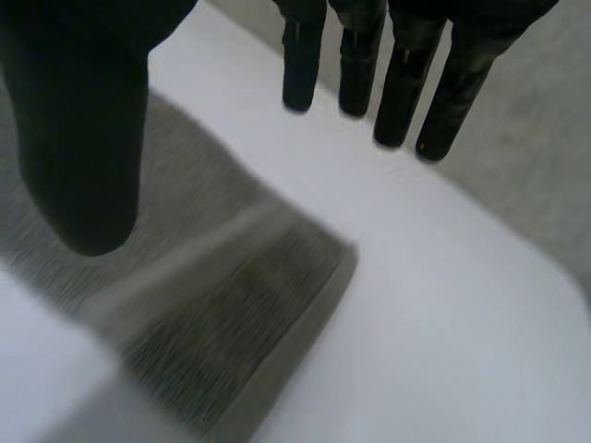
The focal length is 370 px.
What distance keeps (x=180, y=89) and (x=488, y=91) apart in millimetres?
451

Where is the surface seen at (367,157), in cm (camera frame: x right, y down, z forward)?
(11.3, -9.2, 54.9)

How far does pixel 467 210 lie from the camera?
0.580m

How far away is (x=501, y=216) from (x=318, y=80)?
0.397m

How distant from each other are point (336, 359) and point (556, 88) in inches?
19.36

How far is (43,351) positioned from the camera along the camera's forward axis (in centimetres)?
24.0

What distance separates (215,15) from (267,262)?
514 millimetres

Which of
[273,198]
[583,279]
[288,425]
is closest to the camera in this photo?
[288,425]

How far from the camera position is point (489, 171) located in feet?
1.941

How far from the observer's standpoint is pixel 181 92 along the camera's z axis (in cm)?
45.8

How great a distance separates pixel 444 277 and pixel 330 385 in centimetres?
22.5

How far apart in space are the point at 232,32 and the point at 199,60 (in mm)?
150

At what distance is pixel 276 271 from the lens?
1.162 feet

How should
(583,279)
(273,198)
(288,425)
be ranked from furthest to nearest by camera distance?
(583,279) > (273,198) > (288,425)

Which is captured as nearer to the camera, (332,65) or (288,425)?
(288,425)

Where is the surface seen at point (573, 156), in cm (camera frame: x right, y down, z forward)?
(41.4, -9.1, 53.0)

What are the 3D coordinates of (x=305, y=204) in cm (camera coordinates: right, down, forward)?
(1.5, -1.6, 42.3)

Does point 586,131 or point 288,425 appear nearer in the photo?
point 288,425

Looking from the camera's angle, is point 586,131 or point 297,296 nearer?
point 297,296

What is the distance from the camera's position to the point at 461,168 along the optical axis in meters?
0.611

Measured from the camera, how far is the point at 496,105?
0.552m

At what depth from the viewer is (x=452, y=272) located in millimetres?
466

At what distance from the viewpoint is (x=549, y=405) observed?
39.9 centimetres
